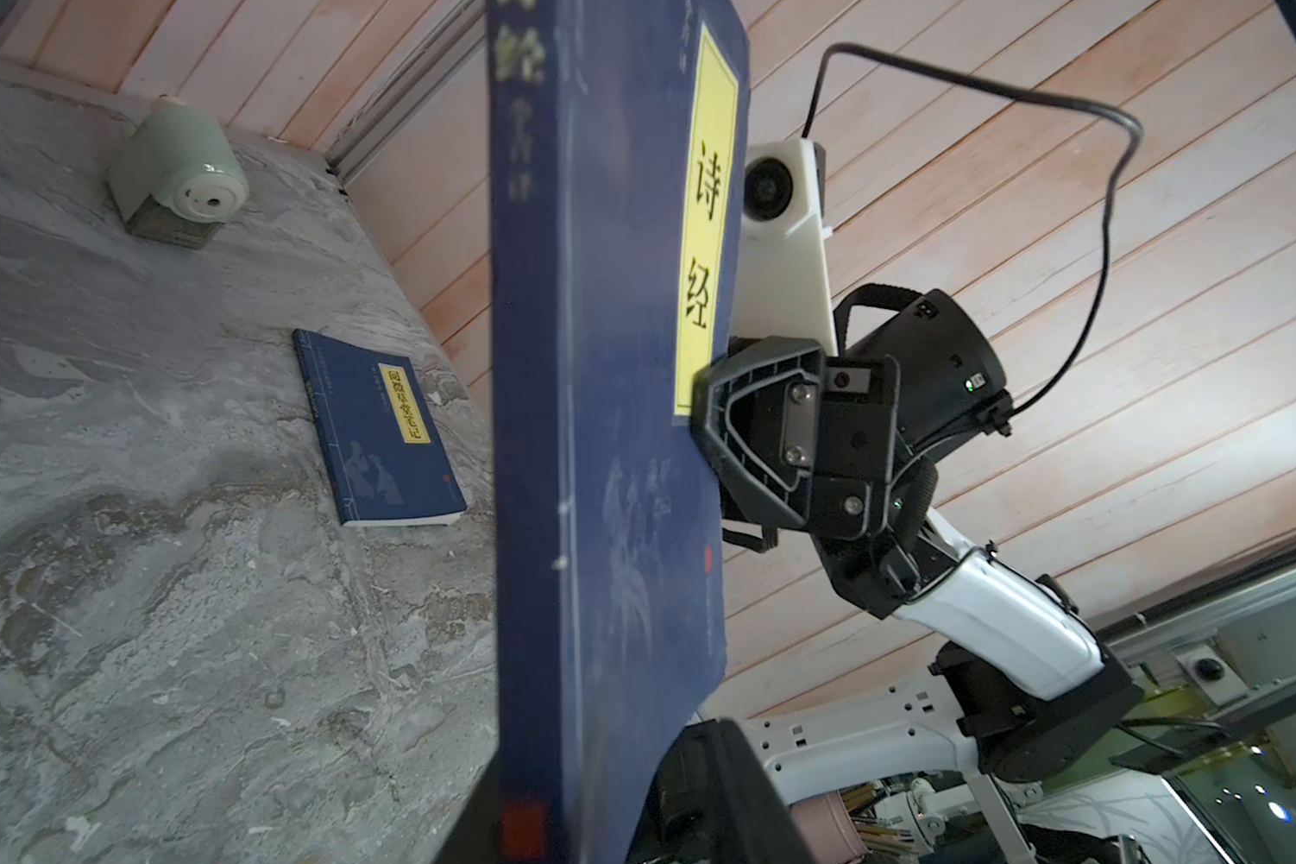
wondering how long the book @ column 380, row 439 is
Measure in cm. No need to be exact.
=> about 18 centimetres
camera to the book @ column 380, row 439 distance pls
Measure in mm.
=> about 539 millimetres
